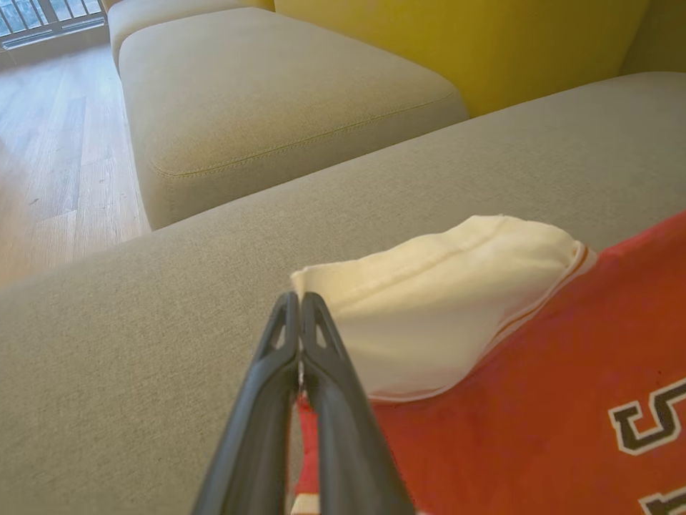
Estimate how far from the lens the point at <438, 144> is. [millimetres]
409
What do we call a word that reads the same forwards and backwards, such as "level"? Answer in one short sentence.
It is called a palindrome.
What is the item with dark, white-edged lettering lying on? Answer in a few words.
On a grey-beige sofa seat.
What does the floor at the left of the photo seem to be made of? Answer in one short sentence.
The floor seems to be made of wood or wood-look planks.
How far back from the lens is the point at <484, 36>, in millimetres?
623
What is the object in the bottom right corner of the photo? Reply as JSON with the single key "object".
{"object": "red and white garment with lettering"}
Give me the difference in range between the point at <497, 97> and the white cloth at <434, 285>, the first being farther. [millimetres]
526
